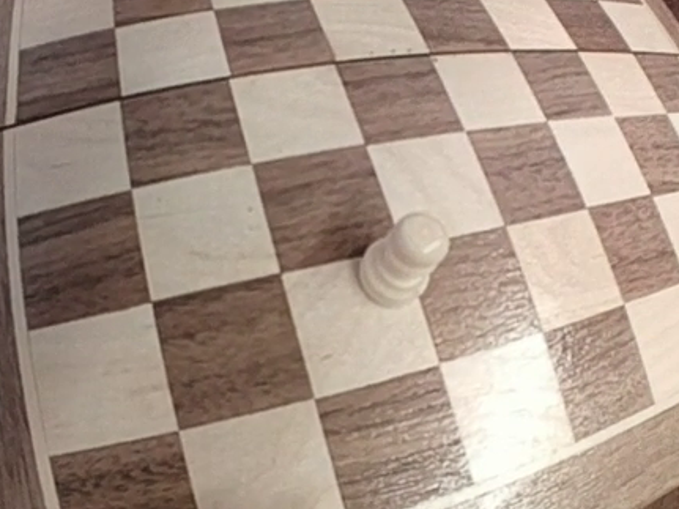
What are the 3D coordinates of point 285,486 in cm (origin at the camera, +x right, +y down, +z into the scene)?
(-1.1, 4.9, 10.5)

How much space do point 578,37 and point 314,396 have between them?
159mm

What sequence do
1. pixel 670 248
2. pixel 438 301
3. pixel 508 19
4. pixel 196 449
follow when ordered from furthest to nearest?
pixel 508 19
pixel 670 248
pixel 438 301
pixel 196 449

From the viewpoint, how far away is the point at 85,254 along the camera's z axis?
0.377ft

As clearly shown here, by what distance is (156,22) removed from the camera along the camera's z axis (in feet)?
0.469

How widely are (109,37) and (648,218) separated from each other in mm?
173

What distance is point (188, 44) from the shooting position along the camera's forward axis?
0.141m

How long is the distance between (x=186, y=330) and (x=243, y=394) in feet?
0.063

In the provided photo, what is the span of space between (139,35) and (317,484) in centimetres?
13.1

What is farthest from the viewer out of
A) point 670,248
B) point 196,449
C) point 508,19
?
point 508,19

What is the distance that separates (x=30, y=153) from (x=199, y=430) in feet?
0.276

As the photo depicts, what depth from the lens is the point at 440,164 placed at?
140 millimetres

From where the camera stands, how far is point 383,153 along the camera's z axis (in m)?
0.138

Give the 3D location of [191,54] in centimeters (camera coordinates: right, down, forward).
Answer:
(-4.1, -5.8, 14.0)

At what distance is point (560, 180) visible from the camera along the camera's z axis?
0.147m

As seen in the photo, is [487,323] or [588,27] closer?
[487,323]

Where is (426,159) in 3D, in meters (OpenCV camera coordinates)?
(0.023, -0.025, 0.140)

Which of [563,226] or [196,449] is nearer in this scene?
[196,449]

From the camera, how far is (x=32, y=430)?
9.9 centimetres

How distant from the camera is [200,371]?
111mm

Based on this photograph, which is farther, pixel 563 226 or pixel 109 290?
pixel 563 226

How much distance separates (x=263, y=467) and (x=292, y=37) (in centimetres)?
11.8

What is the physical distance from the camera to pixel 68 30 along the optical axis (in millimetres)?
138
